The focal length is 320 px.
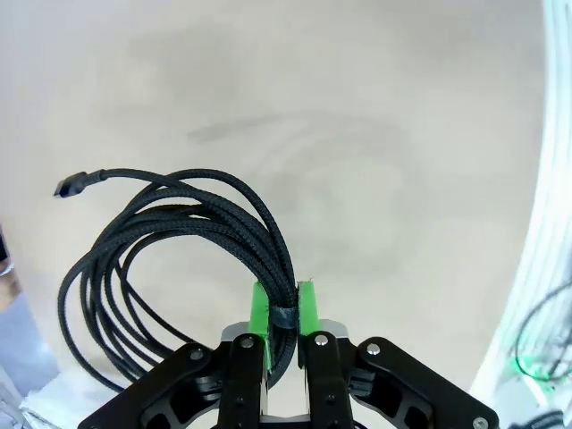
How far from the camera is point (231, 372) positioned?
90mm

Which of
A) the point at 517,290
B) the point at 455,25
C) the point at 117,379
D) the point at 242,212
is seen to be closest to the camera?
the point at 242,212

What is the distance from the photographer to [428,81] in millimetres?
205

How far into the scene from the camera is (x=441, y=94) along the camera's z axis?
0.206m

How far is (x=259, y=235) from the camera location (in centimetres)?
14.0

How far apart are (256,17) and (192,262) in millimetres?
211

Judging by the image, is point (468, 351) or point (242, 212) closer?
point (242, 212)

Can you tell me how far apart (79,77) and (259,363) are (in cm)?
28.5

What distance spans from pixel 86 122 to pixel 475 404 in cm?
32.5

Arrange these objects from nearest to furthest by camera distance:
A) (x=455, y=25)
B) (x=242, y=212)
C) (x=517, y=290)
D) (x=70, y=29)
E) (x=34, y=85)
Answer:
(x=242, y=212) → (x=455, y=25) → (x=70, y=29) → (x=34, y=85) → (x=517, y=290)

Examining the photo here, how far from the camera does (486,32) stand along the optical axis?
18.2 centimetres

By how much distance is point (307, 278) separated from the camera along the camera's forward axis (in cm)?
27.5

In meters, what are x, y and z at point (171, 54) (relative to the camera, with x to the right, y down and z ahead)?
(-0.088, -0.130, 0.218)

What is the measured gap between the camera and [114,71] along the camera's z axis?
0.227 m

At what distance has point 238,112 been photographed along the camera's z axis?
23.1 cm

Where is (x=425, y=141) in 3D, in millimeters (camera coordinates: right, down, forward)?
(105, -59, 221)

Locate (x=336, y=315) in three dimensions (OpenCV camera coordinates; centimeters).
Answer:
(4.7, 8.6, 28.6)

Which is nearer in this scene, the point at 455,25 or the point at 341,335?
the point at 341,335

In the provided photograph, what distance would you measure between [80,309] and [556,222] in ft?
2.189

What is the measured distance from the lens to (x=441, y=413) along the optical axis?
2.77 inches

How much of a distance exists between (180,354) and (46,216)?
0.997 feet

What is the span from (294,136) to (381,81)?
0.075 metres

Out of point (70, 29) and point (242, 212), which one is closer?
point (242, 212)
